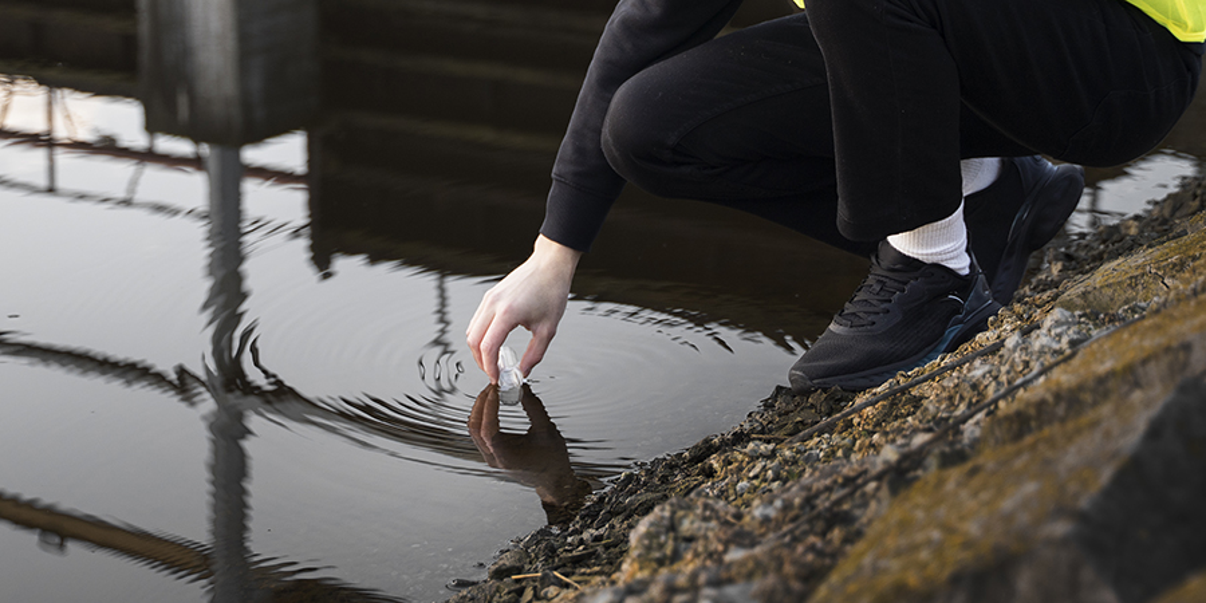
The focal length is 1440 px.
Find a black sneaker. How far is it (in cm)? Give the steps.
Location: (895, 322)
Edge pixels: (791, 381), (981, 276)
Span in pixels = √((981 - 791)² + (381 - 276)²) = 217 px
Actual span ≈ 27.3 cm
Distance = focal length · actual span / span in pixels = 1440 · 27.3 / 217 = 181.2 cm
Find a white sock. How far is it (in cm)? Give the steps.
Location: (938, 243)
Edge pixels: (887, 239), (966, 244)
Span in pixels = √((966 - 887)² + (244 - 239)²) = 79 px
Actual span ≈ 9.9 cm
Distance = focal length · actual span / span in pixels = 1440 · 9.9 / 79 = 180.5 cm
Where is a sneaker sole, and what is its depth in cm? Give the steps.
Location: (914, 362)
Edge pixels: (796, 391), (1000, 308)
Span in pixels = √((1000 - 796)² + (391 - 308)²) = 220 px
Actual span ≈ 27.8 cm
Distance = focal length · actual span / span in pixels = 1440 · 27.8 / 220 = 182.0 cm
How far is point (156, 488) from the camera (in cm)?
171.0
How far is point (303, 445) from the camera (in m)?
1.805
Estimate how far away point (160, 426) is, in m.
1.838
